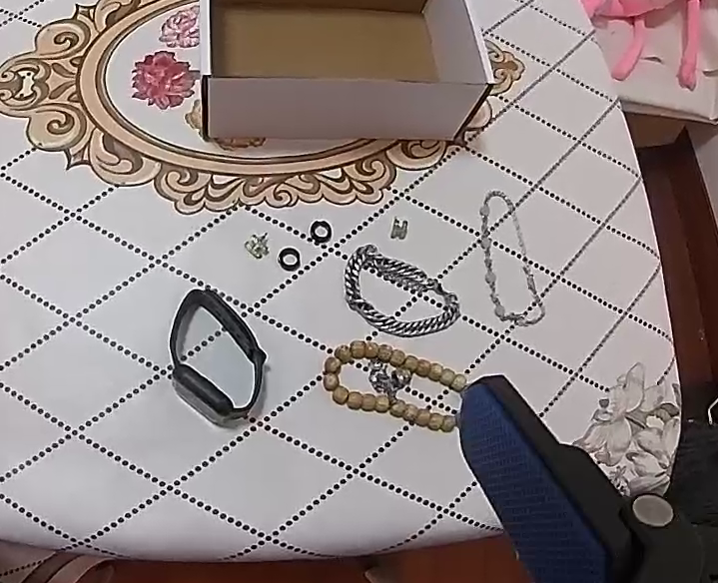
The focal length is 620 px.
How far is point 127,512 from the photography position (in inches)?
12.33

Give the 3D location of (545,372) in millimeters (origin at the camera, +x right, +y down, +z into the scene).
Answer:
(125, 56, 394)

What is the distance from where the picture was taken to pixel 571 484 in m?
0.088

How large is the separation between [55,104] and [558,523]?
0.395 m

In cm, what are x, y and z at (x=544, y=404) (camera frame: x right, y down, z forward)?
(12.4, 7.6, 38.8)

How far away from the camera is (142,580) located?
2.236 feet

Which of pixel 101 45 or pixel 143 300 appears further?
pixel 101 45

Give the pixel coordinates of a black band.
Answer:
(216, 362)

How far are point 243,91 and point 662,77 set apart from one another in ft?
2.536

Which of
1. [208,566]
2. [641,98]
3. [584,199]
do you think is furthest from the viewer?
[641,98]

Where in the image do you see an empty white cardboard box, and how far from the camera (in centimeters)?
(341, 113), 37.2 centimeters

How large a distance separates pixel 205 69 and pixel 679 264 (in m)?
0.946

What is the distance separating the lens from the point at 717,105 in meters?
0.853

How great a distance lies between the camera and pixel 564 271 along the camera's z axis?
0.417 meters

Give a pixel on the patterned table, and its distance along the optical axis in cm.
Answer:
(41, 163), 34.9 cm

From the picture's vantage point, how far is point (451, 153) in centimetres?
42.0

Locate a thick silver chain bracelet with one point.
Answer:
(400, 292)

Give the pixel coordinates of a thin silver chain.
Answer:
(510, 258)

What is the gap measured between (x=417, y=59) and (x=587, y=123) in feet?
0.489

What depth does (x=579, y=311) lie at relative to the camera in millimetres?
412

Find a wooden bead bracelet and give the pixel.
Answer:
(395, 387)

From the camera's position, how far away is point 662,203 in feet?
3.310
